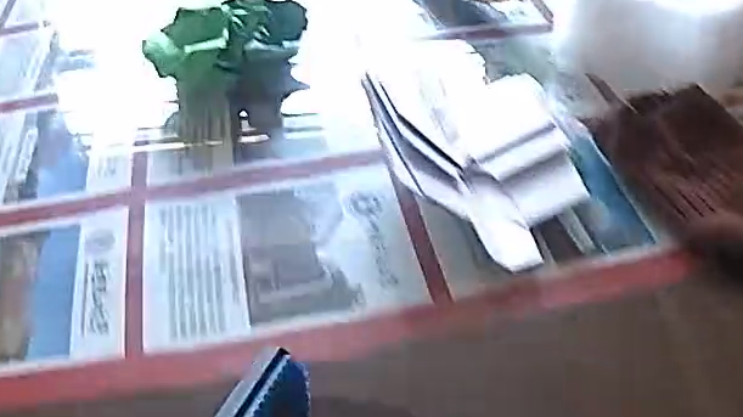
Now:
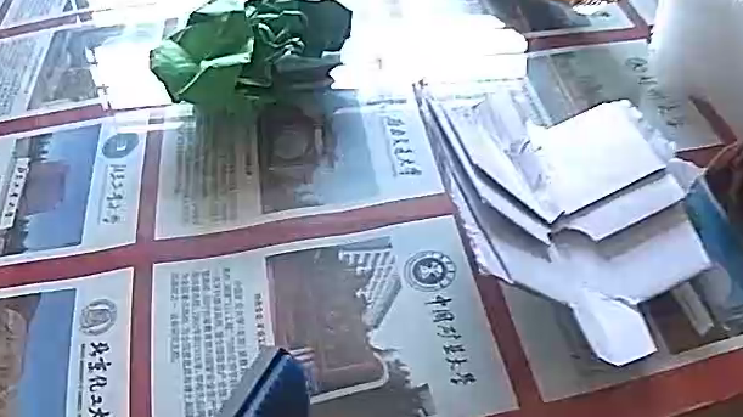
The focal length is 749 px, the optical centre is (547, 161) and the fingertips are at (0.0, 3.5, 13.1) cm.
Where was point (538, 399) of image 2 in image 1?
[447, 295]
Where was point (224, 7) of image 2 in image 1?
[203, 5]
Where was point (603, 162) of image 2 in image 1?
[505, 120]
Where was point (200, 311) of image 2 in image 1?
[183, 237]
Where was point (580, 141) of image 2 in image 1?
[486, 104]
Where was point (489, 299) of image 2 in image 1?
[411, 223]
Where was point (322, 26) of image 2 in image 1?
[284, 20]
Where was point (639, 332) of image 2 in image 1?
[529, 246]
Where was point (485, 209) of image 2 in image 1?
[411, 154]
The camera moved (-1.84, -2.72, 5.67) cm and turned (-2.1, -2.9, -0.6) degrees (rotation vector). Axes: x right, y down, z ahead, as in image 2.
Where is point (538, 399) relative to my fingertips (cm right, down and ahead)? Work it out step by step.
Match in image 1: (447, 295)
Lens distortion: small
Without the rotation = (447, 295) rotated by (2.1, 2.9, 0.6) degrees = (485, 265)
Parallax in y = 265 - 399 = -134 px
Pixels from centre = 265 - 161 = 104 px
Depth = (focal length * move down - pixels from centre * move ahead) / parallax = (749 * (-2.72) - 104 * 5.67) / (-134) = (-2037.28 - 589.68) / (-134) = -2626.96 / (-134) = 19.6 cm
Right of the camera ~ -0.3 cm
Down from the camera ~ 6.4 cm
From the fingertips = (right, down, depth) - fingertips = (-0.3, 6.4, 19.6) - (0.0, 3.5, 13.1) = (-0.3, 2.9, 6.5) cm
Between the fingers? no
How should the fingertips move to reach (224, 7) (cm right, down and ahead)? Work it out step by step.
Match in image 1: (203, 5)
Lens distortion: too large to triangulate
Estimated depth ~ 25.5 cm
Right of the camera ~ -12.0 cm
Down from the camera ~ -5.7 cm
From the fingertips = (right, down, depth) - fingertips = (-12.0, -5.7, 25.5) - (0.0, 3.5, 13.1) = (-12.0, -9.2, 12.4) cm
Between the fingers? no
